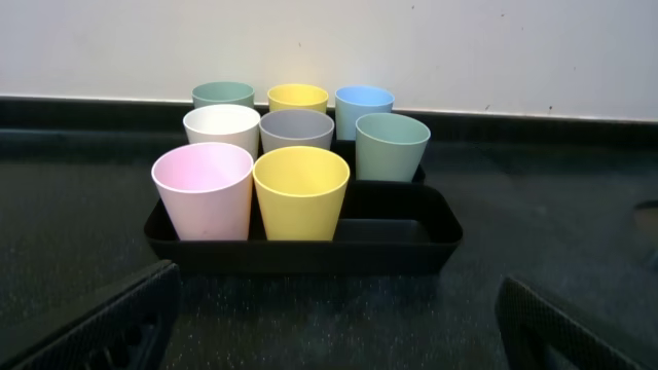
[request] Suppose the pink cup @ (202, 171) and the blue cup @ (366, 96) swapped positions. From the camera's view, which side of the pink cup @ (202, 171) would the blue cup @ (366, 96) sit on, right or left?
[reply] Left.
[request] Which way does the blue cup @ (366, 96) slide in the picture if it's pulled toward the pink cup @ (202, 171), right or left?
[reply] Left.
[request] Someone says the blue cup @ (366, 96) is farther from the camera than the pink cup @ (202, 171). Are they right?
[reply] Yes.
